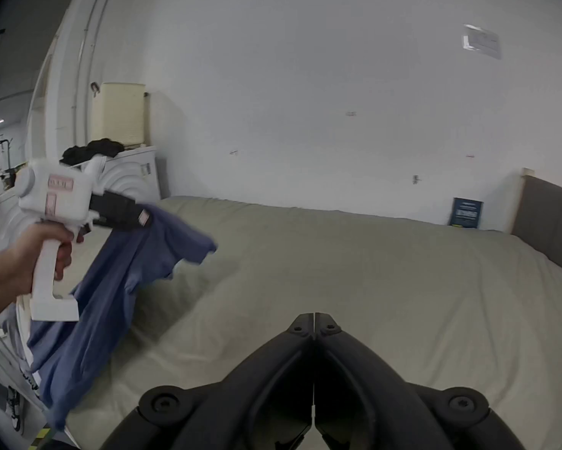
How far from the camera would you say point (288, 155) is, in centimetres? 110.4
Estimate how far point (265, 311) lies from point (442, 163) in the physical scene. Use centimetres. 100.1
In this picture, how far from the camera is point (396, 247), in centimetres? 65.7
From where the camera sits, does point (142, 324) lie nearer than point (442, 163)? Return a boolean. true
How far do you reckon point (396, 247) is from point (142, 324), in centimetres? 75.8
